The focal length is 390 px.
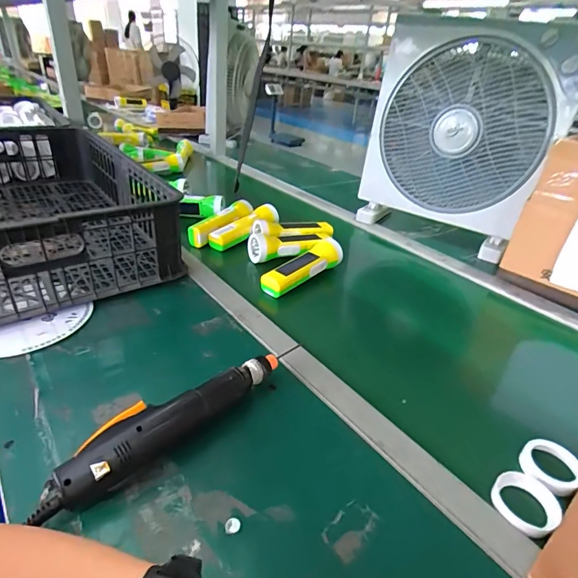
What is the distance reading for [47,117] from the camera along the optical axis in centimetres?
106.3

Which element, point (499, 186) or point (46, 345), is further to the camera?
point (499, 186)

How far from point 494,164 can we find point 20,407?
88.7 cm

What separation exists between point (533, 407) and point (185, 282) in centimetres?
68.5

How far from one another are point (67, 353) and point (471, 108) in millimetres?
828

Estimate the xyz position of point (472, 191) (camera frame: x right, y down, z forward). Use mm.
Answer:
(398, -212, 852)

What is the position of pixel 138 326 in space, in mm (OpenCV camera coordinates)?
(-208, 52, 543)

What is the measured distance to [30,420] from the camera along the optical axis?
1.300 ft

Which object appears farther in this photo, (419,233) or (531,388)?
(419,233)

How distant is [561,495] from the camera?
0.374 meters

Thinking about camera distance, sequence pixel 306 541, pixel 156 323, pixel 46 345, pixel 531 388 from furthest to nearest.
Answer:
pixel 531 388
pixel 156 323
pixel 46 345
pixel 306 541

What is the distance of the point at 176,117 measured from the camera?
1438 mm

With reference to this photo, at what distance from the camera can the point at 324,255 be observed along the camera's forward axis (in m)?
0.710

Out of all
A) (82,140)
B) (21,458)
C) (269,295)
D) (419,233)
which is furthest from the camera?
(419,233)

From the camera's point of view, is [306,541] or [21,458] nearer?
[306,541]

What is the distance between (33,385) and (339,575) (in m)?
0.367

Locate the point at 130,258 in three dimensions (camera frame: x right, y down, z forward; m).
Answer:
(-0.271, -0.053, 0.672)

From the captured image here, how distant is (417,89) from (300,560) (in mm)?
865

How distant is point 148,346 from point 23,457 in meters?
0.176

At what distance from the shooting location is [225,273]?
0.804m

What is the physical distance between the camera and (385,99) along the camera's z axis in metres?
0.873

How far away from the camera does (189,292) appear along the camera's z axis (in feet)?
2.049

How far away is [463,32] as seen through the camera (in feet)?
2.591
